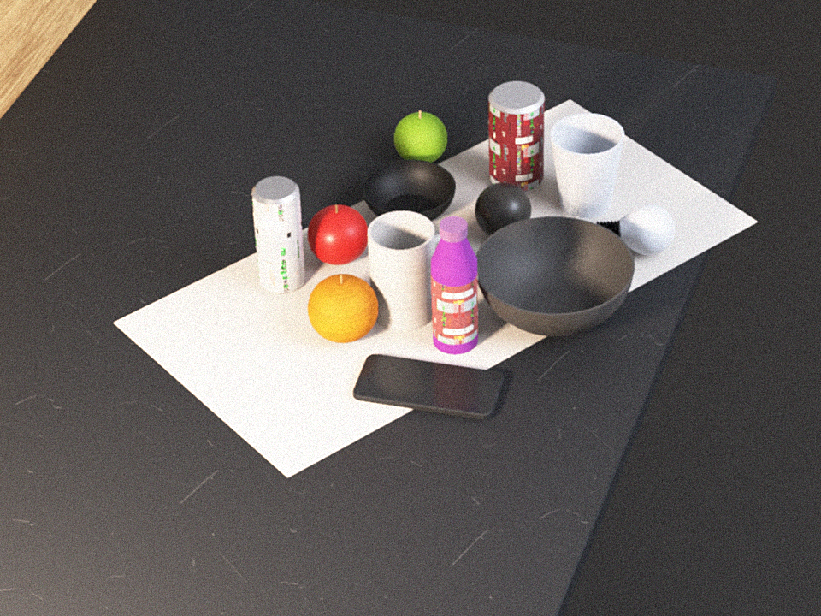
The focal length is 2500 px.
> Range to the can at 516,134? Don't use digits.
Two hundred ninety-five centimetres
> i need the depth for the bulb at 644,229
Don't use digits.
Two hundred eighty-seven centimetres
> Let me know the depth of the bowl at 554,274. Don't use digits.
Two hundred eighty-seven centimetres
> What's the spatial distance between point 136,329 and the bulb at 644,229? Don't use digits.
Fifty-nine centimetres
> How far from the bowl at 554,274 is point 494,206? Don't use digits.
Eleven centimetres
